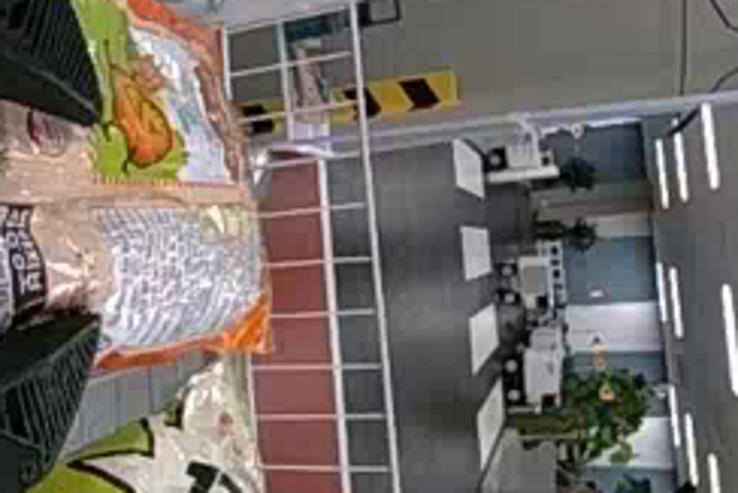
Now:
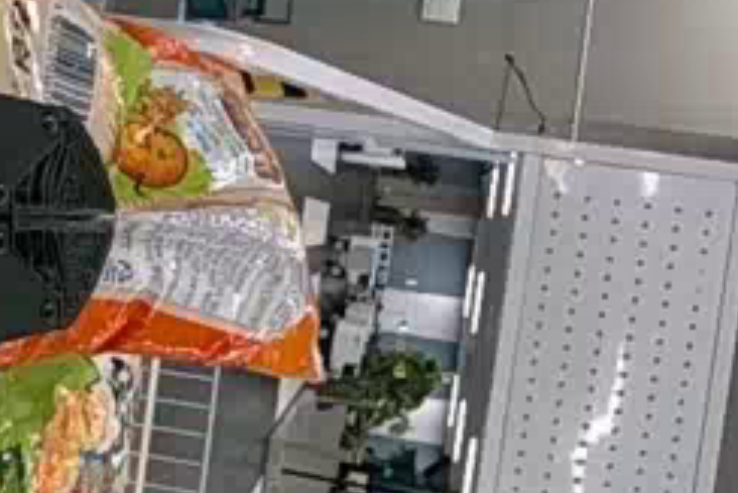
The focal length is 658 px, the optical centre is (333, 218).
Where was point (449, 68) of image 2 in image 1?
[596, 24]
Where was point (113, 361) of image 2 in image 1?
[193, 474]
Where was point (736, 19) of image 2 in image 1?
out of view
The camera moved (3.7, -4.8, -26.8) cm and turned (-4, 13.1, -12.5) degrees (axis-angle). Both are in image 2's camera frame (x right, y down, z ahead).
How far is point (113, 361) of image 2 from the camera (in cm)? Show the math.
Same point in image 1: (193, 474)
Lens distortion: small
Without the rotation = (193, 474) rotated by (4, -13.1, 12.5) degrees = (-21, 387)
Shift in x = -21 - 113 = -134 px
Pixels from centre = -21 - 333 = -354 px
Depth = (focal length × move right - pixels from centre × move ahead) / shift = (658 × 3.7 - (-354) × (-26.8)) / (-134) = (2434.6 - 9487.2) / (-134) = -7052.6 / (-134) = 52.6 cm
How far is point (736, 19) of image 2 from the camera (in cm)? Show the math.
Same point in image 1: out of view, so can't triangulate
Depth by eye ≈ 206.4 cm
